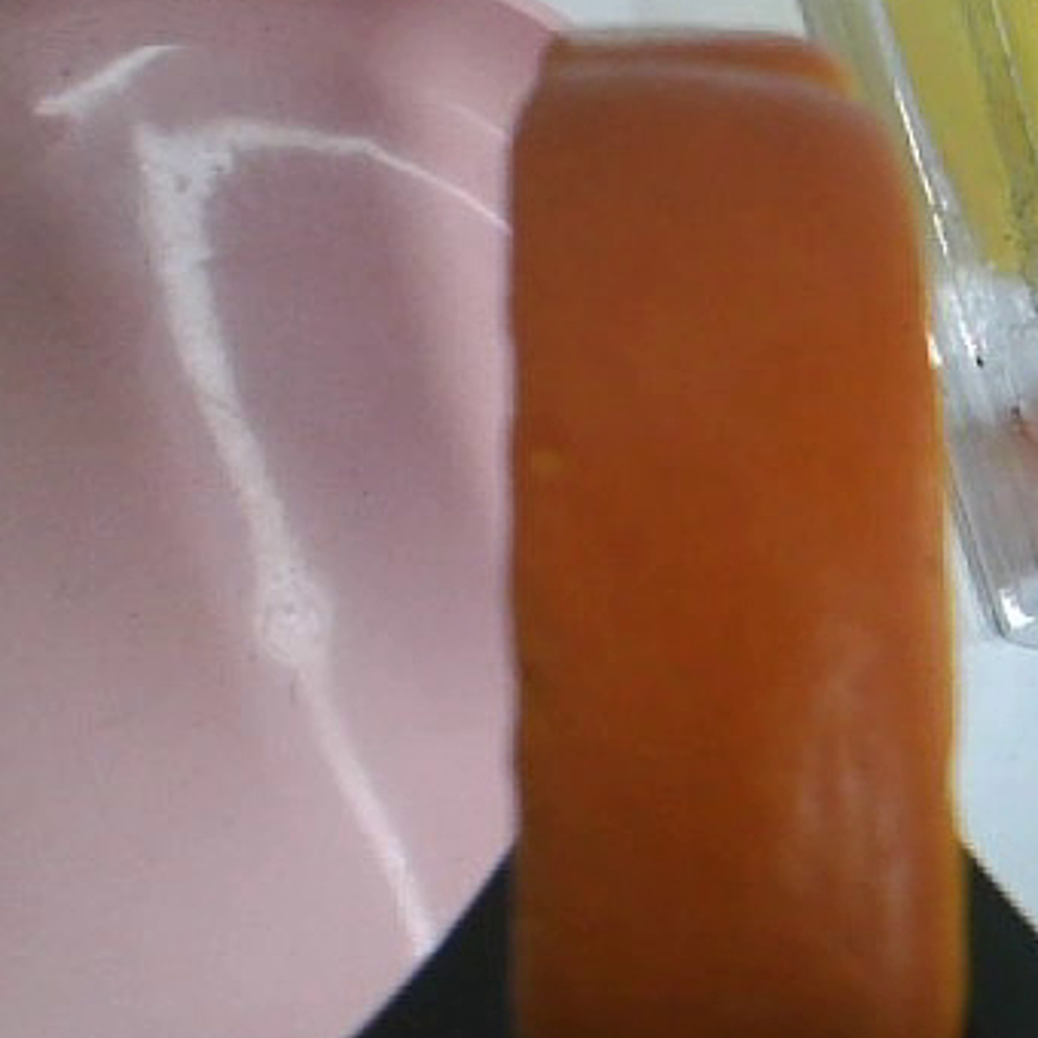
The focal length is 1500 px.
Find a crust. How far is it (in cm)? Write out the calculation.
Position in the image: (731, 599)
Endpoints: (517, 665), (954, 665)
Size in the image = 954 - 517 = 437 px
Actual size ~ 2.0 cm
Distance from the camera = focal length * actual size / size in the image = 1500 * 2.0 / 437 = 6.9 cm
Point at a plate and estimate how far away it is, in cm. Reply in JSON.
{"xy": [29, 630], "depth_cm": 21.3}
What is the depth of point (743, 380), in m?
0.067
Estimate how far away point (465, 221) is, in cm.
26.2
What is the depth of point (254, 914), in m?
0.232
